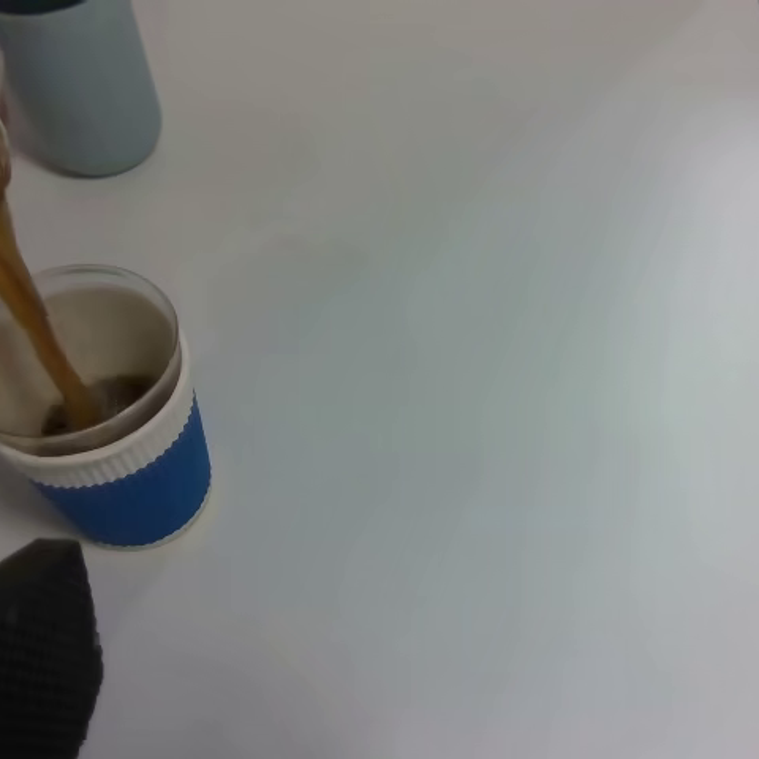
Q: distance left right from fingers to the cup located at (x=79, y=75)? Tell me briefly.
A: 0.174 m to the left or so.
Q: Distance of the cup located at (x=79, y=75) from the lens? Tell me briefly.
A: I'd say 0.451 m.
